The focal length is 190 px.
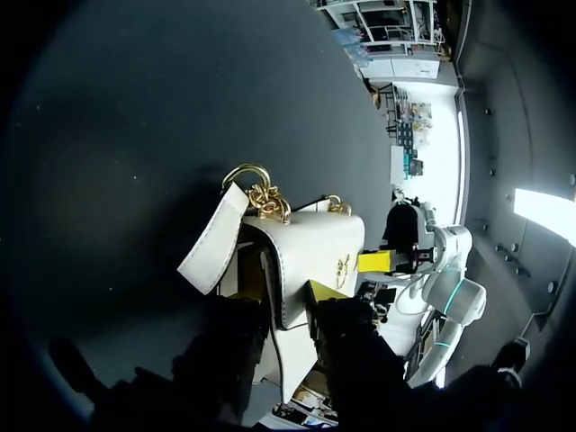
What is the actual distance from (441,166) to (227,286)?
5.03 m

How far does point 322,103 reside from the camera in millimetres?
222

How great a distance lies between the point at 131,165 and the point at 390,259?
0.957 feet

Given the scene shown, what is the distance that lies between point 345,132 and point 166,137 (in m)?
0.30

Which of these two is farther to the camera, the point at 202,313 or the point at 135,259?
the point at 202,313

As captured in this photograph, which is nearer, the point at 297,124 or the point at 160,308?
the point at 160,308

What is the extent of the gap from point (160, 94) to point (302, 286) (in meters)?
0.14

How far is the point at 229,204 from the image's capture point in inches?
3.59

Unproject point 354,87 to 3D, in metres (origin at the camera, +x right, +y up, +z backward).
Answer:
(0.153, 0.291, -0.349)

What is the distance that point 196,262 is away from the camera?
0.231 feet

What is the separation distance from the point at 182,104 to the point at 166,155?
0.03 m

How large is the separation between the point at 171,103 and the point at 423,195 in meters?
4.87

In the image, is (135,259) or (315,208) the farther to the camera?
(315,208)

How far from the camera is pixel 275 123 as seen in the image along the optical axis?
152 mm

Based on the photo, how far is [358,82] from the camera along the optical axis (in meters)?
0.39

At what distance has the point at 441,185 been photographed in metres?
3.37

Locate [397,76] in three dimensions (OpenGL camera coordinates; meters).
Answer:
(2.556, 3.226, -3.003)

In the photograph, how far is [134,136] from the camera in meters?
0.07

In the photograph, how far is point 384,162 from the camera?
2.959 ft

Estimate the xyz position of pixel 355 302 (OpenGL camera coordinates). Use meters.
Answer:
(0.032, -0.042, -0.080)

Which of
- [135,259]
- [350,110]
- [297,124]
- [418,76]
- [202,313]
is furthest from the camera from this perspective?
[418,76]

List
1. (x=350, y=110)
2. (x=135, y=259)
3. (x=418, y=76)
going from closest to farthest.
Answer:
(x=135, y=259) < (x=350, y=110) < (x=418, y=76)

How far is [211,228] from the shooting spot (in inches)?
3.13
